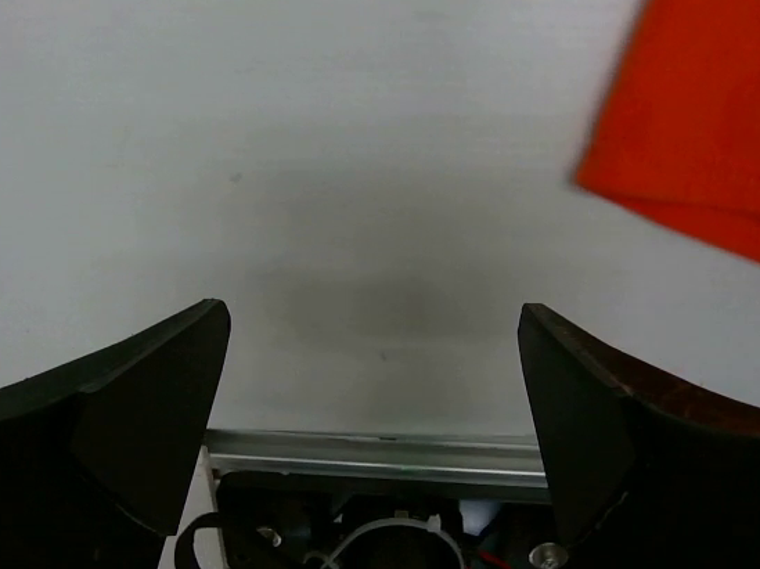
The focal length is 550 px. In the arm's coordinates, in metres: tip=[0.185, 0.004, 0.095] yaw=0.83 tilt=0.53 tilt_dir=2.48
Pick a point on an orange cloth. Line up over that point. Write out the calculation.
Orange cloth: at (719, 137)
Where the gripper would land: (388, 219)
Offset right in the picture ≈ 0.123 m
Offset up in the picture ≈ 0.038 m
Picture right, in the arm's axes = (cos(yaw), sin(yaw)) = (cos(0.83), sin(0.83)) = (0.675, 0.738)
Picture up, in the arm's axes = (-sin(yaw), cos(yaw)) = (-0.738, 0.675)
Move = offset right × picture right + offset up × picture up = 0.123 × (0.675, 0.738) + 0.038 × (-0.738, 0.675) = (0.055, 0.116) m
Goal = tip + move = (0.185, 0.004) + (0.055, 0.116) = (0.240, 0.120) m
Distance to move = √(0.055² + 0.116²) = 0.128 m
Lined up to begin with (within 0.02 m)? 0.128 ≥ 0.02, so no
